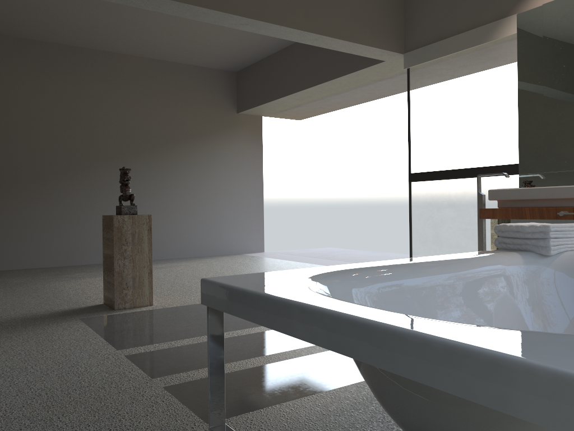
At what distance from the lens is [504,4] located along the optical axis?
13.9ft

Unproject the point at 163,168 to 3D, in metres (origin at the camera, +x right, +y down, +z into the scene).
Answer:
(-1.86, -0.63, 7.50)

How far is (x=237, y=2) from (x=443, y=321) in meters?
3.74

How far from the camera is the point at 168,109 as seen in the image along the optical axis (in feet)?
24.8

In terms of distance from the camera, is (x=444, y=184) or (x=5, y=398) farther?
(x=444, y=184)

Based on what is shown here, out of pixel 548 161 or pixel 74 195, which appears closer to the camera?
pixel 548 161

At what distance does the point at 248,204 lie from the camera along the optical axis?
27.3 ft

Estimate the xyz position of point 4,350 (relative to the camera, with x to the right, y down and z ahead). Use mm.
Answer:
(-1492, 738, 2623)

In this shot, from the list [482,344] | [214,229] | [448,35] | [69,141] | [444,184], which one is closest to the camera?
[482,344]

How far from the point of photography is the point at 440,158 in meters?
7.57

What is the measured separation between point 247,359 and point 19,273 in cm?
473

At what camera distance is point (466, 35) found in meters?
4.54

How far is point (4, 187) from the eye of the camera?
6.33m

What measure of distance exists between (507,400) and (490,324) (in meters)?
1.41

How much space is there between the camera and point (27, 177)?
6.48 m

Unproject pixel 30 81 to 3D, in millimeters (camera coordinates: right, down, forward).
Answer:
(-3354, -1691, 6501)

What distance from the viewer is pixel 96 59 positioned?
6.96 meters

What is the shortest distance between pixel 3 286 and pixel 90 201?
217 cm

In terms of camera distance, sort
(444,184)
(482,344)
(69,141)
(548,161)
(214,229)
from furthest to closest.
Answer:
(214,229), (444,184), (69,141), (548,161), (482,344)

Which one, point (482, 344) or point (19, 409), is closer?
point (482, 344)

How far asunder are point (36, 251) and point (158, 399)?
540 cm

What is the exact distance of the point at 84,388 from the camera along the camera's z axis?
80.2 inches

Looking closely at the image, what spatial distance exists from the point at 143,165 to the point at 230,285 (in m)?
6.26
